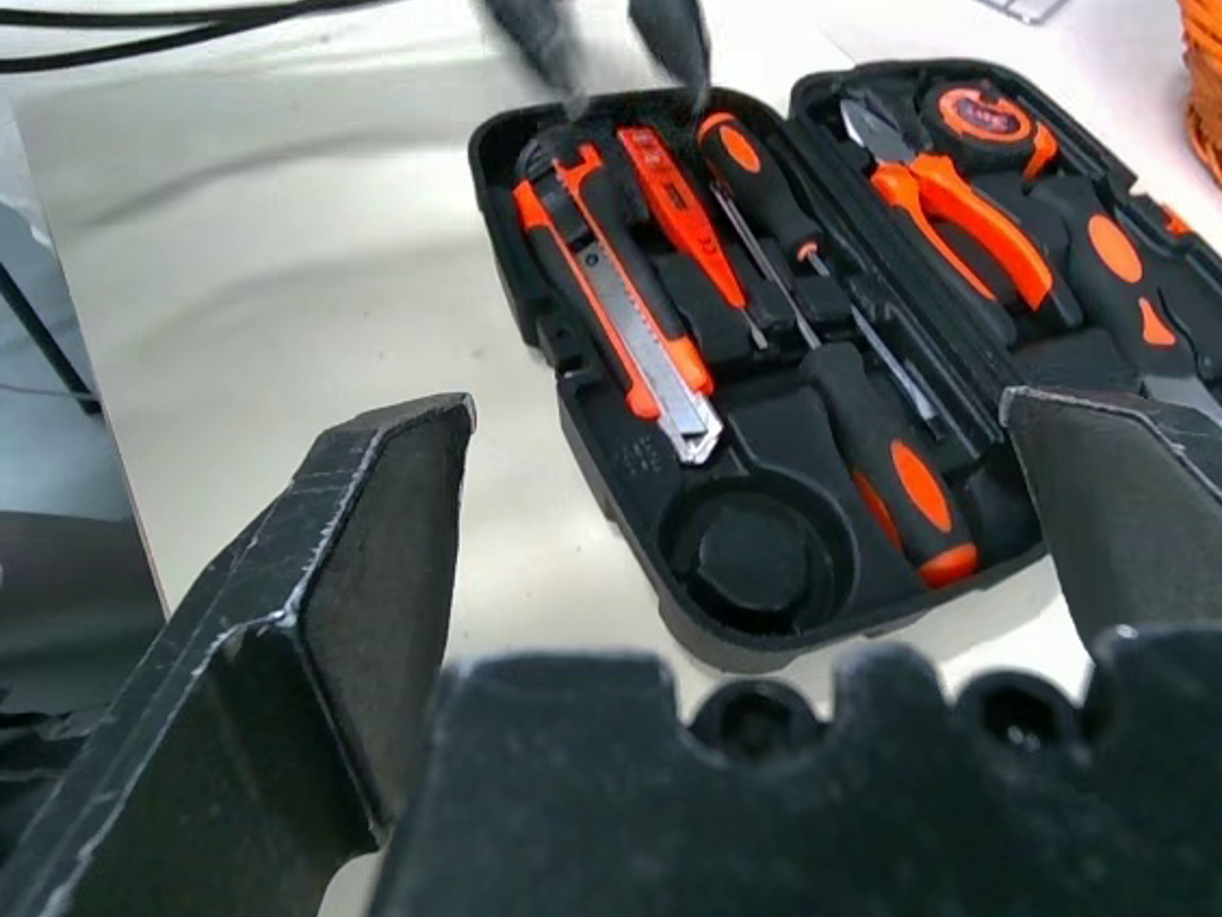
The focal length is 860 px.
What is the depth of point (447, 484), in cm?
9.4
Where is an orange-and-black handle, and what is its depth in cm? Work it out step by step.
Location: (906, 495)
Edges: (815, 350), (959, 577)
Span in pixels = √((959 − 815)² + (577 − 350)²) = 269 px
Actual span ≈ 9.0 cm
Depth = focal length × actual span / span in pixels = 860 × 9.0 / 269 = 28.8 cm
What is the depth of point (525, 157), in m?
0.334
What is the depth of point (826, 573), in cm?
25.0
